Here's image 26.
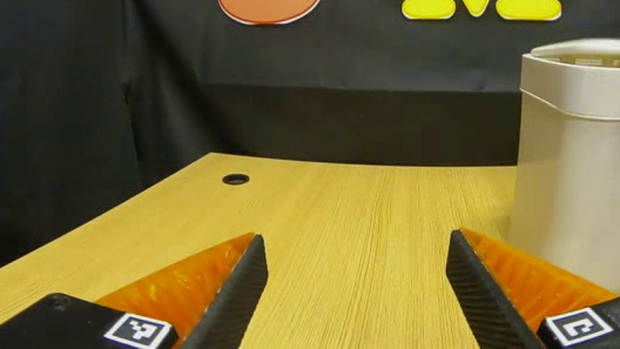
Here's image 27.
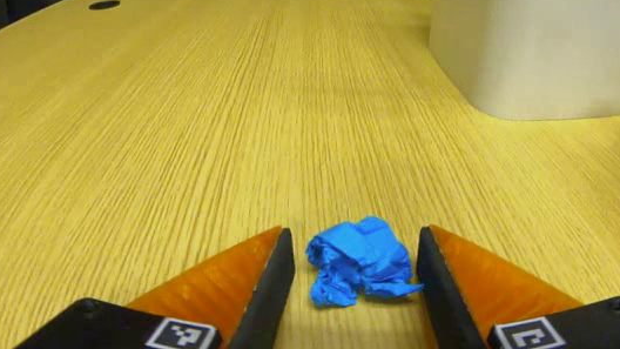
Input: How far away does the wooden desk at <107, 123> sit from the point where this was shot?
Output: 22.9 centimetres
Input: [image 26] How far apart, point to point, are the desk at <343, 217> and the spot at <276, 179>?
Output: 19.1 centimetres
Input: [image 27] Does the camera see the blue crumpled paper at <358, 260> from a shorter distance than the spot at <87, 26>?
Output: Yes
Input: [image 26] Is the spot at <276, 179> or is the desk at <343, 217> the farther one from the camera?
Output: The spot at <276, 179>
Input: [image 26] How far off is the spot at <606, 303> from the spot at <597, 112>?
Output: 21.1 centimetres
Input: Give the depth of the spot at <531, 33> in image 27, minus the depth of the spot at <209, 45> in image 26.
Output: -58.6 centimetres
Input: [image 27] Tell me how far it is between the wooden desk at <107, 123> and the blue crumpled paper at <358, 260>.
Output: 19.2 centimetres
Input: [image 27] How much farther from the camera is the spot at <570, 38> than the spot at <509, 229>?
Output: 2.6 centimetres
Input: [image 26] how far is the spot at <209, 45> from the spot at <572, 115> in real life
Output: 75.2 centimetres
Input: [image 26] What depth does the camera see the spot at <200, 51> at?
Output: 78.7 centimetres
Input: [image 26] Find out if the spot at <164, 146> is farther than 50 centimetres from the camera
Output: Yes
